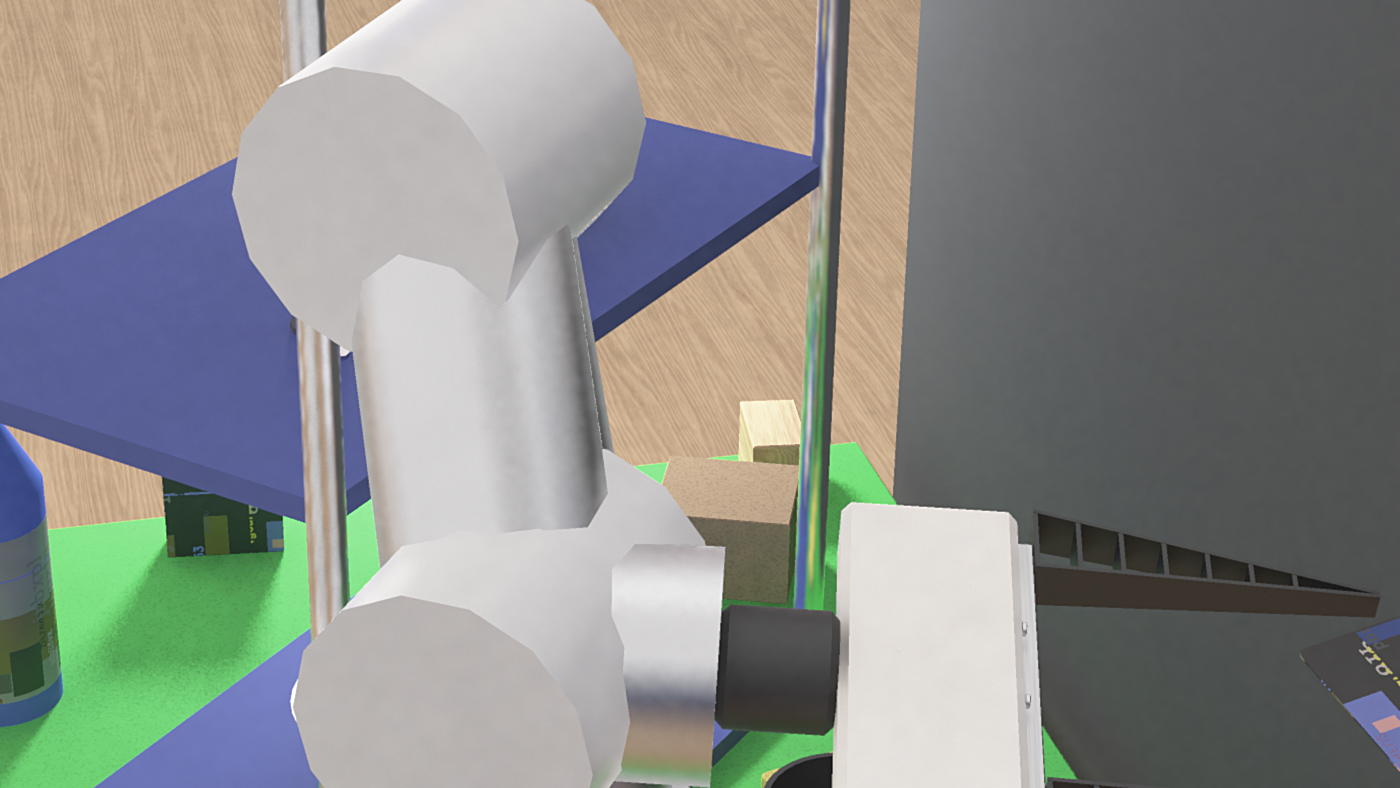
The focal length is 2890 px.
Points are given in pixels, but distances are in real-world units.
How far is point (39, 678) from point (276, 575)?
7.55 inches

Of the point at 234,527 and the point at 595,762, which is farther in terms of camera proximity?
the point at 234,527

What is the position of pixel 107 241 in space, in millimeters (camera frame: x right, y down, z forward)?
(-287, -74, 1402)

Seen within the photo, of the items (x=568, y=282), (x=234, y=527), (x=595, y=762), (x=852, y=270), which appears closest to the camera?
(x=595, y=762)

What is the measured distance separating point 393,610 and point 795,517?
83.8cm

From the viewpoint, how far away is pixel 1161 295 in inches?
58.03

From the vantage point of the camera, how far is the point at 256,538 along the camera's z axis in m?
1.765

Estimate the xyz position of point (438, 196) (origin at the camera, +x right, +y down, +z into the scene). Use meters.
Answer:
(-0.087, -0.065, 0.958)

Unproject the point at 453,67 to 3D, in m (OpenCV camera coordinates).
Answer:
(-0.082, -0.109, 0.963)

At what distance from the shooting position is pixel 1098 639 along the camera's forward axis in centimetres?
160.9

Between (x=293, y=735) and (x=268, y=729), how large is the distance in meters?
0.015

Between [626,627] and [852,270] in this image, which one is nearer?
[626,627]

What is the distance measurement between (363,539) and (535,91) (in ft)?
2.759

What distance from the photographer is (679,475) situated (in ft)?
5.755

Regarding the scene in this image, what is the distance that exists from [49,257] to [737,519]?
0.485 m

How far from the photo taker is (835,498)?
1845 millimetres

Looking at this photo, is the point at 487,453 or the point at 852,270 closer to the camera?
the point at 487,453

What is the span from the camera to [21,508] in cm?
154.7

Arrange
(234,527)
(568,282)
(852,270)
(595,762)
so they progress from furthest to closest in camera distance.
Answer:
(852,270) → (234,527) → (568,282) → (595,762)

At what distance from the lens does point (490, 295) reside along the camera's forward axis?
968 mm

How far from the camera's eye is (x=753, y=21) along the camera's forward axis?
521.2 cm

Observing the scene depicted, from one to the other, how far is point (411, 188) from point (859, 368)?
302.8 centimetres

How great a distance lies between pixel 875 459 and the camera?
12.263ft
